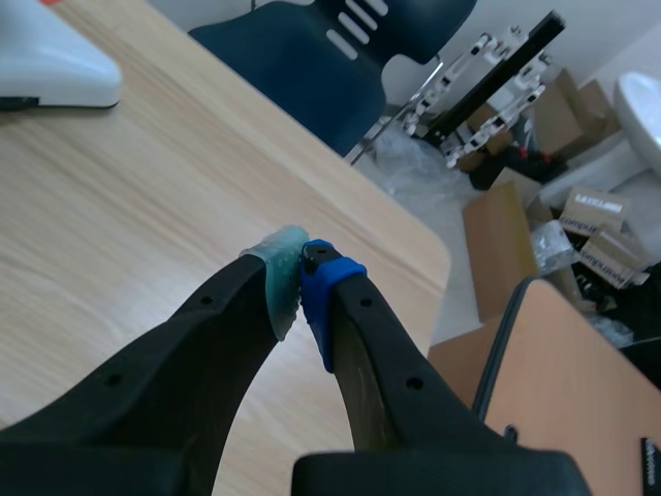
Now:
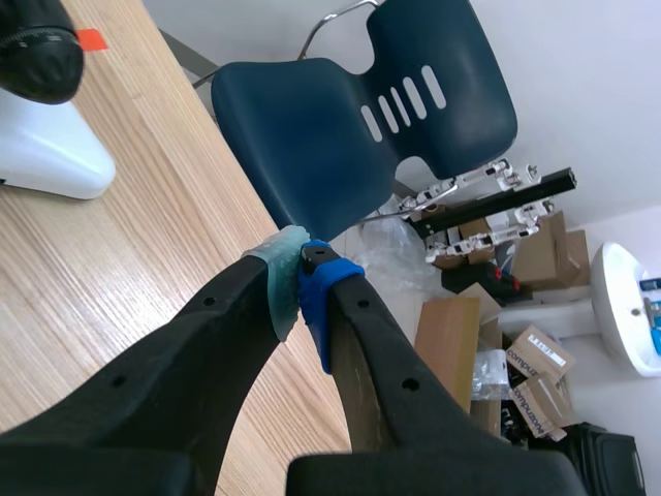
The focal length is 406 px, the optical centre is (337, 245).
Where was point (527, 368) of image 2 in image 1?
[585, 227]
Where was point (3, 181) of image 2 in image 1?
[37, 101]
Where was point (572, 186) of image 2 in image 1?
[561, 27]
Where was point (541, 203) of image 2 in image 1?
[537, 58]
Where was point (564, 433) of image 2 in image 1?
[647, 274]
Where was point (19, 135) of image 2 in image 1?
[30, 52]
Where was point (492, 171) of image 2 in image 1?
[476, 49]
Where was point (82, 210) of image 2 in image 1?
[109, 121]
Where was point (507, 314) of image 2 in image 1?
[548, 189]
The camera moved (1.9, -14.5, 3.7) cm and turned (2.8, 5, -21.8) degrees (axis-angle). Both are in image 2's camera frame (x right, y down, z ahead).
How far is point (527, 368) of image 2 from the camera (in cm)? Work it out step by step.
Same point in image 1: (585, 227)
Lens distortion: small
Without the rotation = (585, 227) rotated by (-2.8, -5, 21.8) degrees = (526, 330)
Shift in y = 330 − 368 = -38 px
Pixels from centre = 330 − 245 = 85 px
Depth = (focal length × move down − pixels from centre × move ahead) ÷ shift = (406 × (-14.5) − 85 × 3.7) ÷ (-38) = (-5887 − 314.5) ÷ (-38) = -6201.5 ÷ (-38) = 163.2 cm
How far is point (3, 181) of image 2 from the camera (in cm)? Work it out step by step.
Same point in image 1: (37, 101)
Lens distortion: small
Without the rotation = (37, 101) rotated by (-2.8, -5, 21.8) degrees = (64, 3)
Shift in y = 3 − 181 = -178 px
Pixels from centre = 3 − 245 = -242 px
Depth = (focal length × move down − pixels from centre × move ahead) ÷ shift = (406 × (-14.5) − (-242) × 3.7) ÷ (-178) = (-5887 − (-895.4)) ÷ (-178) = -4991.6 ÷ (-178) = 28.0 cm
